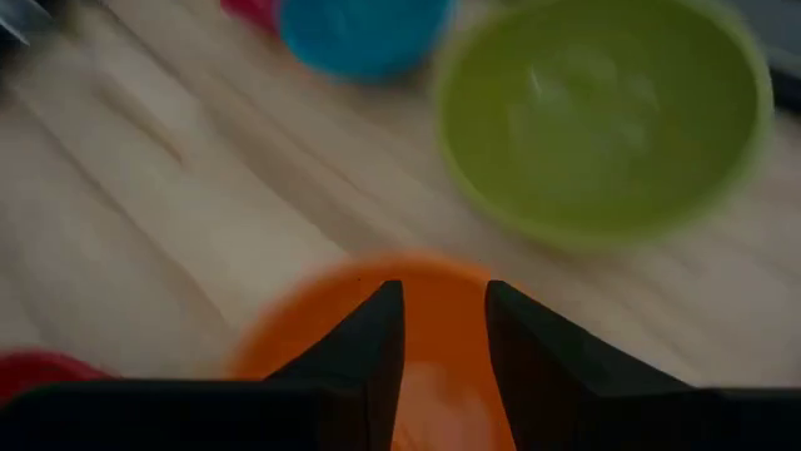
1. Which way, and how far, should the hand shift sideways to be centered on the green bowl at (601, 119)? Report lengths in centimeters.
From here, 13.0 centimeters right.
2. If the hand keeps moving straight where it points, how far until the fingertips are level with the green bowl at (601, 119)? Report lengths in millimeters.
Approx. 199 millimeters.
